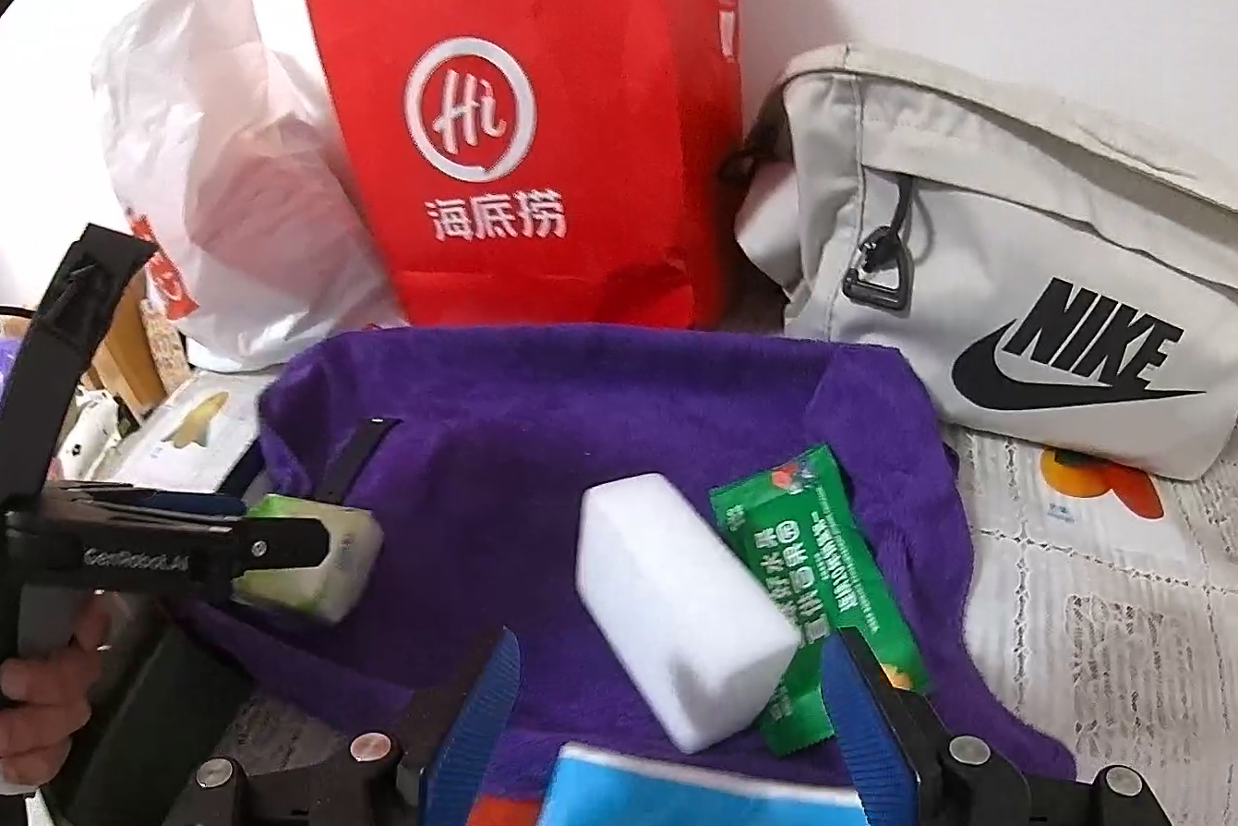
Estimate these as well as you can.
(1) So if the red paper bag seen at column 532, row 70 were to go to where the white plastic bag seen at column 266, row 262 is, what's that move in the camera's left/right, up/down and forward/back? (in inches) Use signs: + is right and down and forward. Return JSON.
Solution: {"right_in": -8.3, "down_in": 1.8, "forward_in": 3.2}
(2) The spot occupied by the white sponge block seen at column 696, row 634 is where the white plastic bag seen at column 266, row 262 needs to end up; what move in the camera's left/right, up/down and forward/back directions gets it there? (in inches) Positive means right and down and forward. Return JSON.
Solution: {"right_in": 11.2, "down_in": 7.7, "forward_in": -5.6}
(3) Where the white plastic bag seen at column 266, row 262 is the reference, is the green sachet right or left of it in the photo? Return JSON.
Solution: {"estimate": "right"}
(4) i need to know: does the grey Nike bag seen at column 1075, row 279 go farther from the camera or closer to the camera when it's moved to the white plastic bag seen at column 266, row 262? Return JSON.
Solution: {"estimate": "farther"}
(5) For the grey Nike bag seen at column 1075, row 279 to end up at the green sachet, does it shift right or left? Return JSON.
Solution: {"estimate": "left"}
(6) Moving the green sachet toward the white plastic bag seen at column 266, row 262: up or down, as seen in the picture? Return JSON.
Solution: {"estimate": "up"}
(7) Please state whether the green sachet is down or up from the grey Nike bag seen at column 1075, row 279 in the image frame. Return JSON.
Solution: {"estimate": "down"}
